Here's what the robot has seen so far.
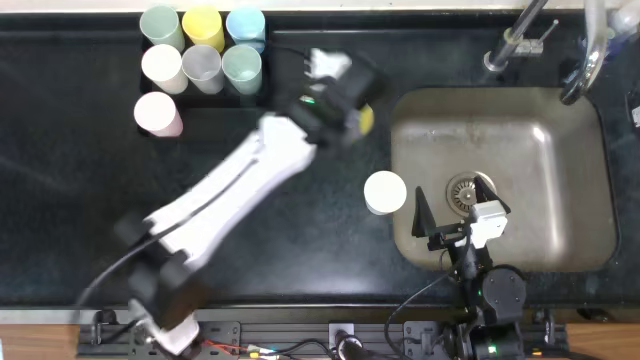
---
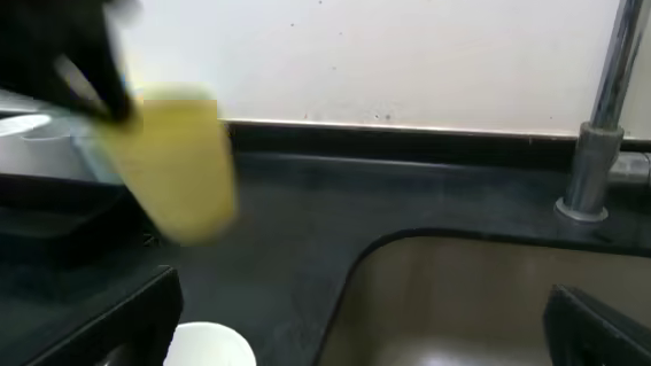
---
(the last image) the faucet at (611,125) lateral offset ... Right by 223 mm.
